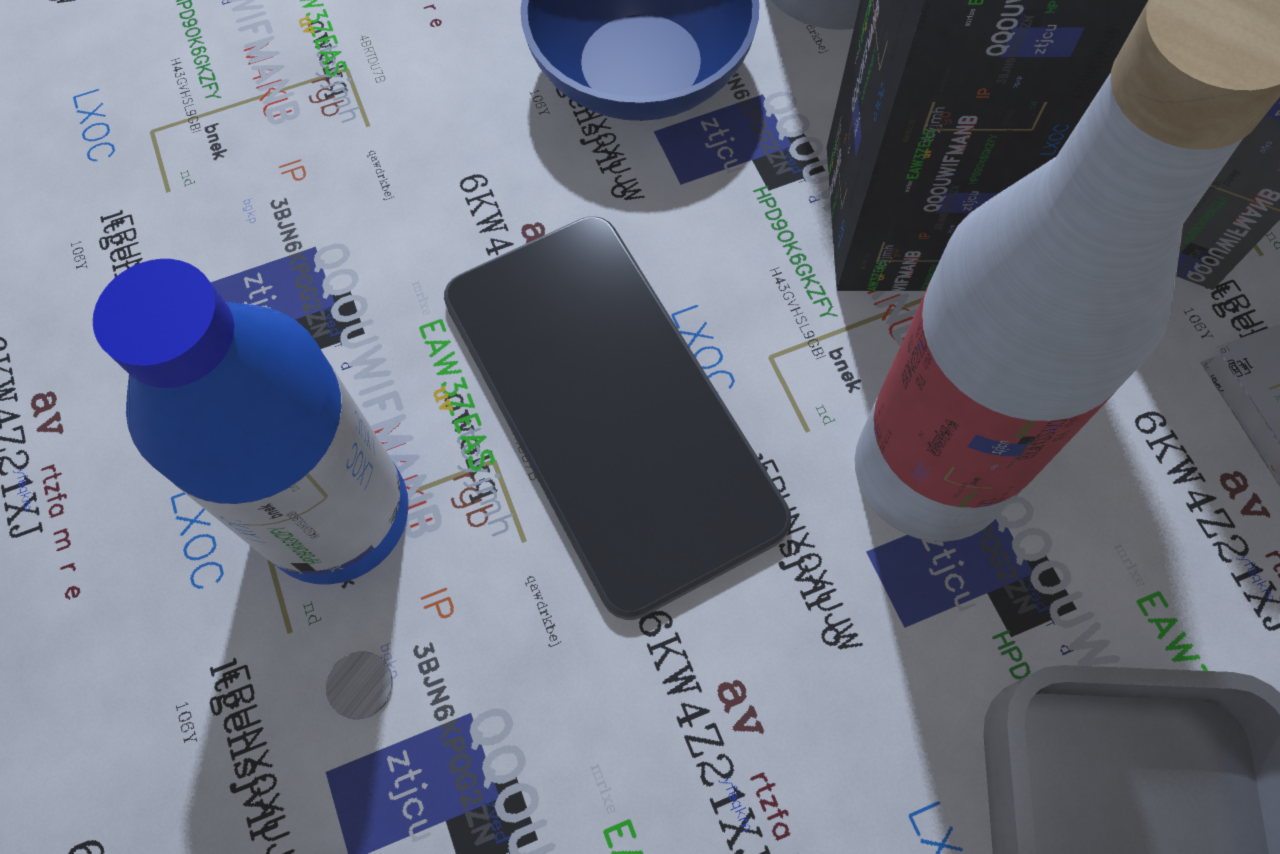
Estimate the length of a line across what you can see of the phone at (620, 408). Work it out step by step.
True size ≈ 7.7 cm
Endpoints: (526, 458), (700, 366)
Apparent size = √((700 − 526)² + (458 − 366)²) = 197 px
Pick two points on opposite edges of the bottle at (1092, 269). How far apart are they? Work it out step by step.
True size ≈ 5.4 cm
Endpoints: (1001, 192), (1165, 331)
Apparent size = √((1165 − 1001)² + (331 − 192)²) = 215 px
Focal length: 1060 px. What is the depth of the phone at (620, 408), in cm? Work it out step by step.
Depth = focal length × true size ÷ apparent size = 1060 × 7.7 ÷ 197 = 41.4 cm
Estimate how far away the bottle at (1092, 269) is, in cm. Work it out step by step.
Depth = focal length × true size ÷ apparent size = 1060 × 5.4 ÷ 215 = 26.6 cm
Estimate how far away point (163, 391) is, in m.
0.274
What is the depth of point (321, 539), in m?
0.352
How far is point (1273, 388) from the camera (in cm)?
40.5
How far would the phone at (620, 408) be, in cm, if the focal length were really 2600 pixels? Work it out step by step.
Depth = focal length × true size ÷ apparent size = 2600 × 7.7 ÷ 197 = 101.6 cm
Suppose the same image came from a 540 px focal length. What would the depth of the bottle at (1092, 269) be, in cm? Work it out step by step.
Depth = focal length × true size ÷ apparent size = 540 × 5.4 ÷ 215 = 13.6 cm
